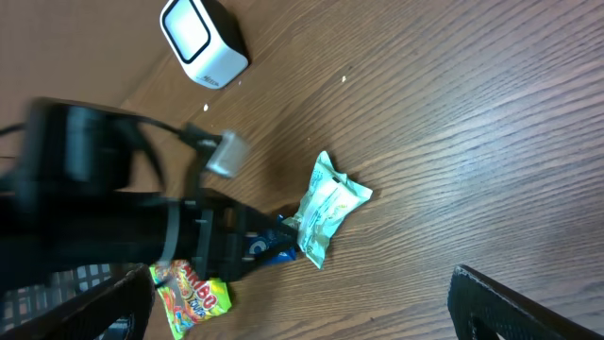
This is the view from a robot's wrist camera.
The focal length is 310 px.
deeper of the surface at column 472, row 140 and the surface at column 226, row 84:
the surface at column 226, row 84
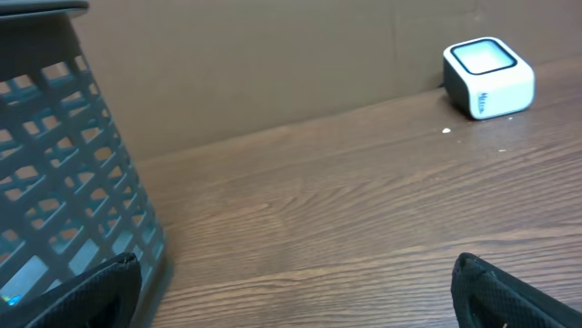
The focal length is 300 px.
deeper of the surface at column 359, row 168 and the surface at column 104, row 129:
the surface at column 359, row 168
